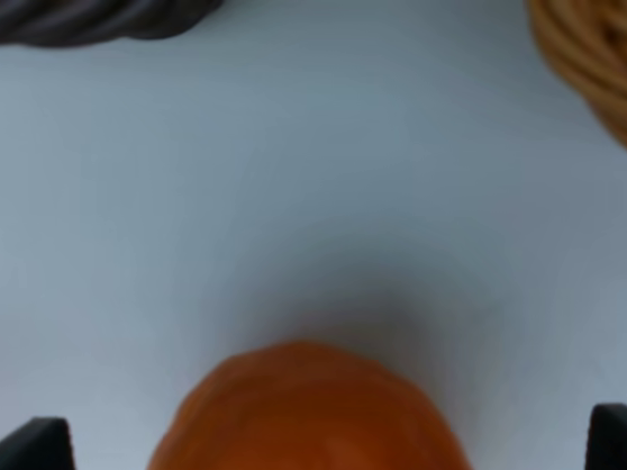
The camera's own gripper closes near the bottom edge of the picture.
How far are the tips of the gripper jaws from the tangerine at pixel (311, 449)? 0.9 centimeters.
